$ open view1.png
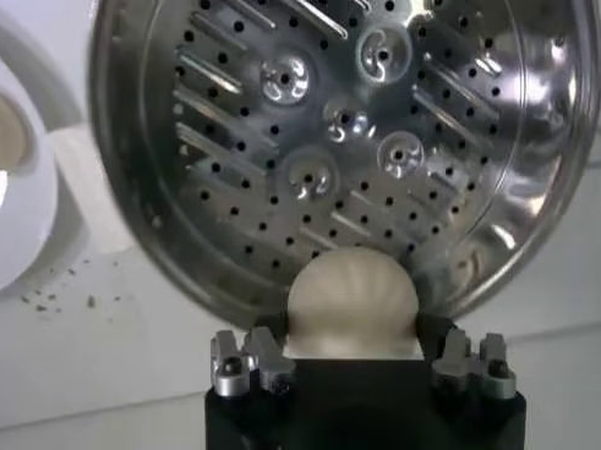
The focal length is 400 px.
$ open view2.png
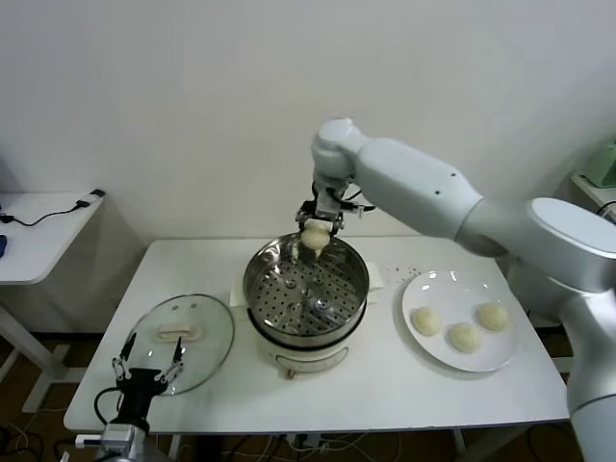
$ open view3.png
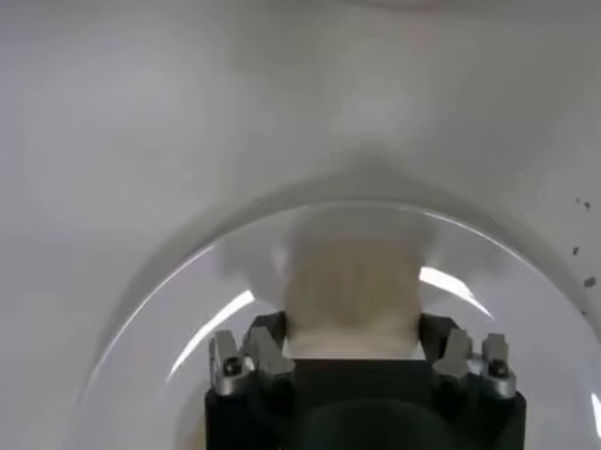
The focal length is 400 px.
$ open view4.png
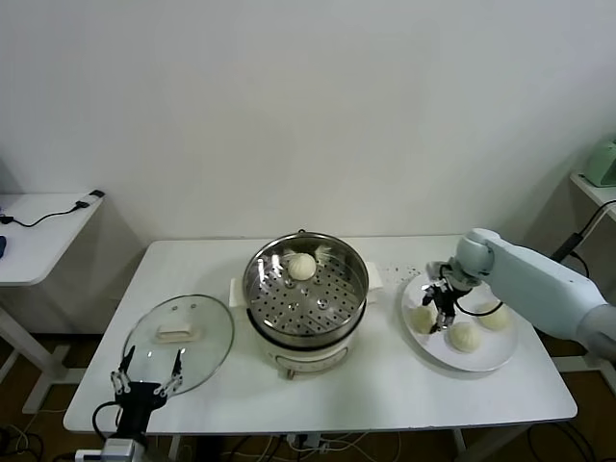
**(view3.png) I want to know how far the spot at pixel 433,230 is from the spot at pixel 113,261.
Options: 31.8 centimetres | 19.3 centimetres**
19.3 centimetres

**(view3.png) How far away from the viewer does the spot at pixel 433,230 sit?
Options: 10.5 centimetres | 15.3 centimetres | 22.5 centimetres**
22.5 centimetres

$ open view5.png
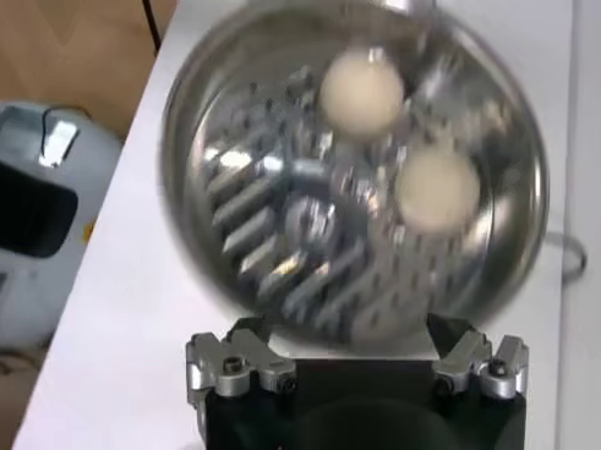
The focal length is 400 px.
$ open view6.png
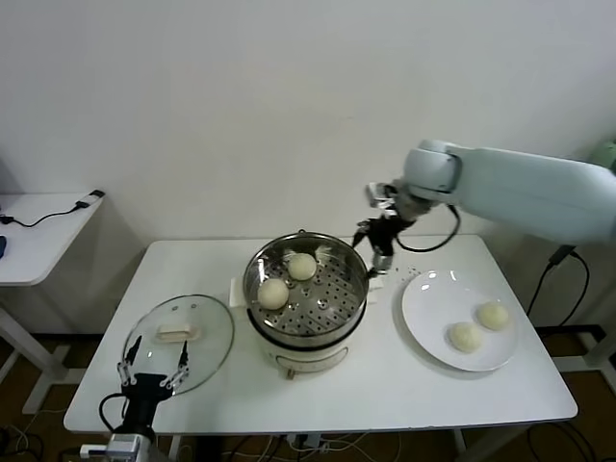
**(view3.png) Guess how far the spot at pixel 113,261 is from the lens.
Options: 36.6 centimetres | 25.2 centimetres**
25.2 centimetres

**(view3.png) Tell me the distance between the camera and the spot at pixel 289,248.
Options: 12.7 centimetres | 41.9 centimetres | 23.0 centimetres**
23.0 centimetres

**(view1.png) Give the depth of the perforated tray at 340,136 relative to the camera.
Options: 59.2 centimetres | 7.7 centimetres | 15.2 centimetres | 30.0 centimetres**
30.0 centimetres

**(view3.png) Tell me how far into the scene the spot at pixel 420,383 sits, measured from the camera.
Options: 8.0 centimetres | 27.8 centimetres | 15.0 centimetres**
15.0 centimetres

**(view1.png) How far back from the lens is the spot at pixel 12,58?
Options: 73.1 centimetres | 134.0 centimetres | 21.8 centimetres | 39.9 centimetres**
39.9 centimetres

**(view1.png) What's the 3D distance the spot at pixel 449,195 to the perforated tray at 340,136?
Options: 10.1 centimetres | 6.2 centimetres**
10.1 centimetres

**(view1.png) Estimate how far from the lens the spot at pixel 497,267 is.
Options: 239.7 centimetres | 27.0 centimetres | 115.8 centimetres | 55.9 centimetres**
27.0 centimetres

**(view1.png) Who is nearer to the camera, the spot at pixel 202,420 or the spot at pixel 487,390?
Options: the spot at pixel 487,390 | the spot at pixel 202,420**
the spot at pixel 487,390

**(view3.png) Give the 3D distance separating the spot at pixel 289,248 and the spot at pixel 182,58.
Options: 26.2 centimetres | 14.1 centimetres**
14.1 centimetres

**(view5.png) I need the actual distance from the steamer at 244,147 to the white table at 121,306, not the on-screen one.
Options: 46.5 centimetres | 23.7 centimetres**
23.7 centimetres

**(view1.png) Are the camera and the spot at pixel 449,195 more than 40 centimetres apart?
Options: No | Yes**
No

